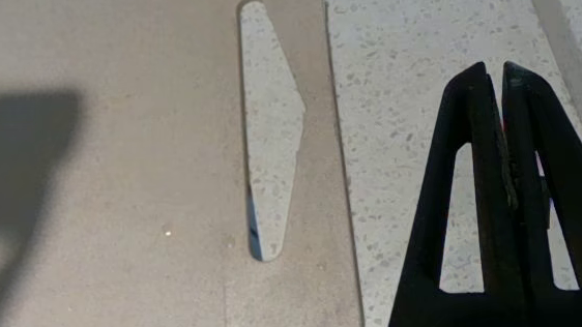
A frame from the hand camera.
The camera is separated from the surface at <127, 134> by 39.8 centimeters.
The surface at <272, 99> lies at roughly 39.1 centimeters from the camera.
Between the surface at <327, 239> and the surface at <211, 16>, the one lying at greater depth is the surface at <211, 16>.
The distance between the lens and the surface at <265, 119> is 38.5 centimeters.
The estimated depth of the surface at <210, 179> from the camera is 37.5 centimeters.
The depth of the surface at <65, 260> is 37.3 centimeters.
